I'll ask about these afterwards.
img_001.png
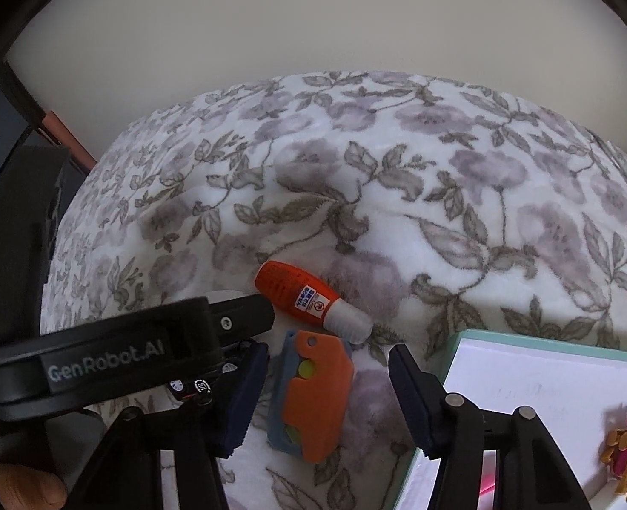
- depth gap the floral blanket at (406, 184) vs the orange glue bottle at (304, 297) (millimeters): 36
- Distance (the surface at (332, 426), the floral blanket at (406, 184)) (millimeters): 167
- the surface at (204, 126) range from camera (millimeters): 332
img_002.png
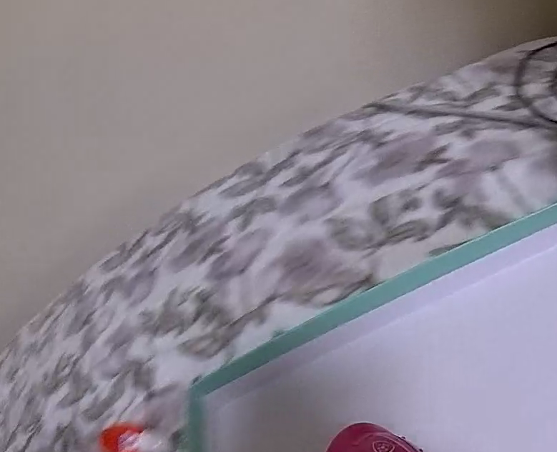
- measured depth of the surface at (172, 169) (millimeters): 538
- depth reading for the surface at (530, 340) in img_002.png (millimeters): 192
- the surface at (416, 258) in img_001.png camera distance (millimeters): 153
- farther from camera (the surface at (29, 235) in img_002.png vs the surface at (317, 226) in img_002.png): surface at (29, 235) in img_002.png
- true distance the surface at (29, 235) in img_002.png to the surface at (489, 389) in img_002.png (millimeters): 633
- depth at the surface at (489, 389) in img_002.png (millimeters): 187
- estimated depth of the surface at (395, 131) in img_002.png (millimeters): 398
